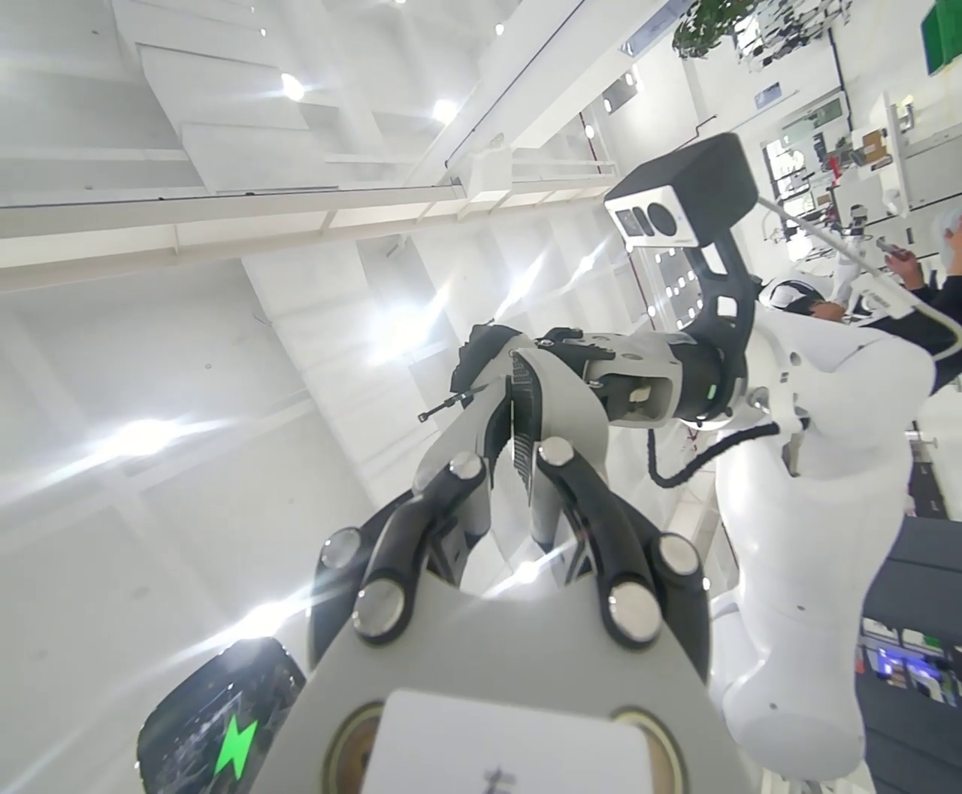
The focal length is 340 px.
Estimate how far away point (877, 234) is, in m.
1.907
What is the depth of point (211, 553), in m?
3.783
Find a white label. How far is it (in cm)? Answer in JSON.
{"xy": [436, 743], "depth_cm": 4.5}
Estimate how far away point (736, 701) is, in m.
0.296
